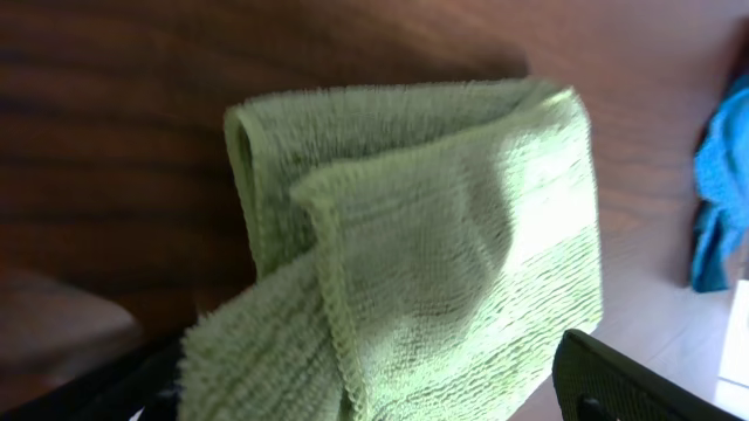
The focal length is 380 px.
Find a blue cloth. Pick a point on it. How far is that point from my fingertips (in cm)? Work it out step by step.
Where the fingertips would meet: pixel (373, 345), depth ~ 9.5 cm
Blue cloth: pixel (721, 159), depth ~ 42.3 cm
Forward = object depth - fingertip depth = 42.3 - 9.5 = 32.8 cm
Right of the fingertips ~ 38.8 cm
Down from the fingertips ~ -9.2 cm
Total distance = sqrt(forward**2 + right**2 + down**2) = sqrt(32.8**2 + 38.8**2 + (-9.2)**2) = 51.6 cm
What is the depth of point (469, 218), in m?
0.100
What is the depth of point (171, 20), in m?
0.087
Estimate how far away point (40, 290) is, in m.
0.079
